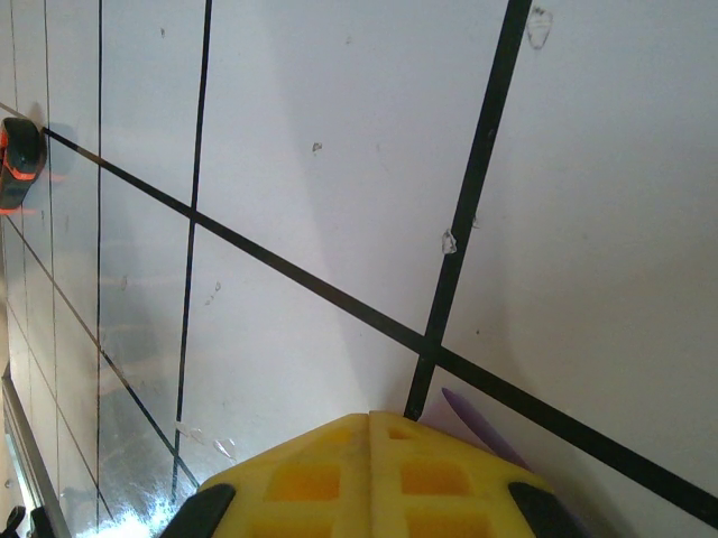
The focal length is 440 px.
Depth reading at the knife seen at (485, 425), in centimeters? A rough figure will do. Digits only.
8
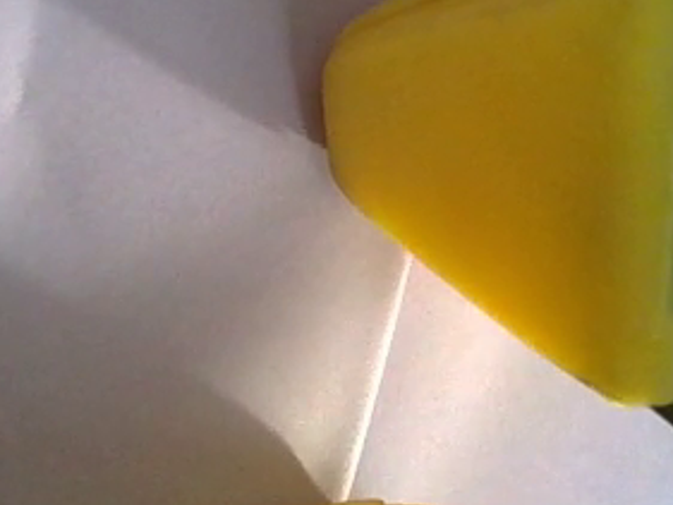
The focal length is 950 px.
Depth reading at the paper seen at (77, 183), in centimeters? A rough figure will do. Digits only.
8
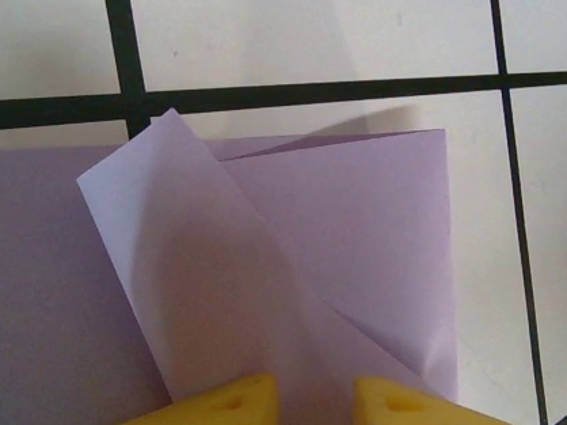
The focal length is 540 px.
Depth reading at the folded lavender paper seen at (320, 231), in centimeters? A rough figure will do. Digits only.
10
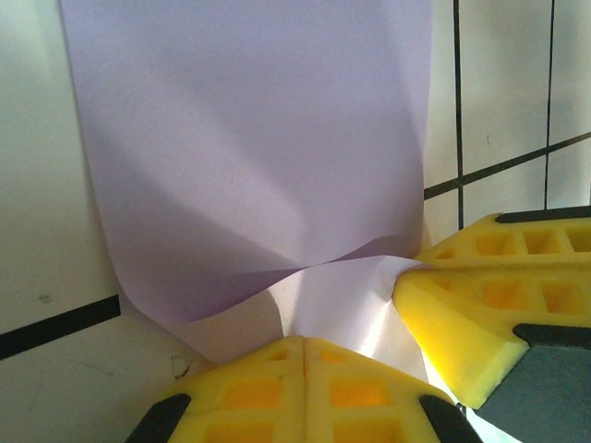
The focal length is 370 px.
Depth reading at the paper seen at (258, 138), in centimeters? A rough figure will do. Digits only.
8
